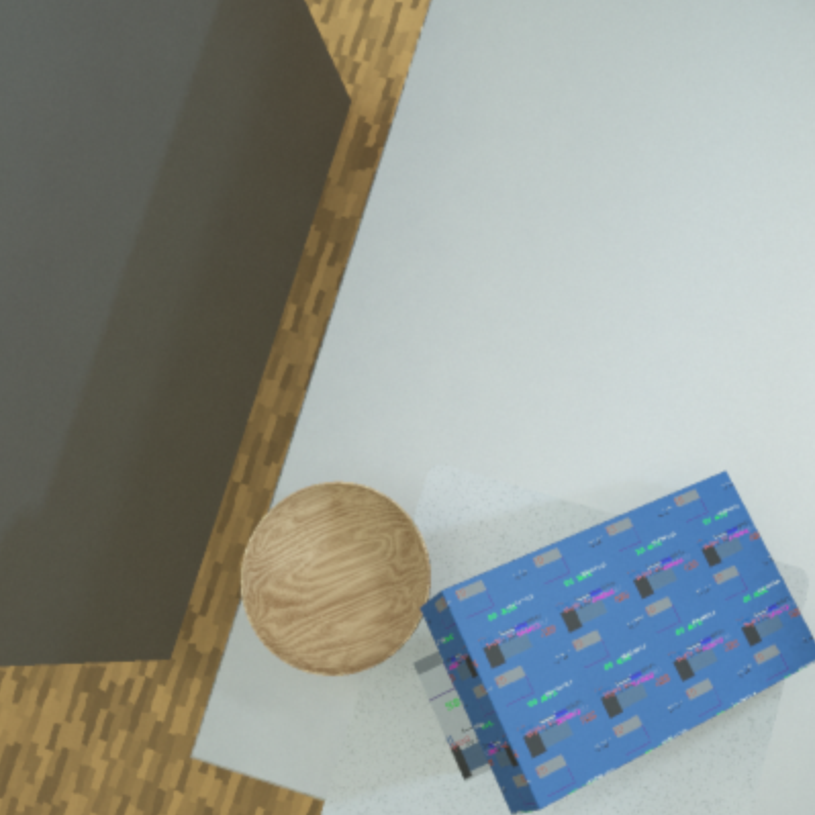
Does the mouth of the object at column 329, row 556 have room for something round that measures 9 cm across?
yes
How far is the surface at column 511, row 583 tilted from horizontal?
roughly 26°
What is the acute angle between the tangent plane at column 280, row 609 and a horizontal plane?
roughly 43°
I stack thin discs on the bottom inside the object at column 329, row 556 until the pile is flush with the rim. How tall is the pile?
roughly 5 cm
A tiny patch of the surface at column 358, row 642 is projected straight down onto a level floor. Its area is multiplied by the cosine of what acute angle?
roughly 38°
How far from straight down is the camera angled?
roughly 15°
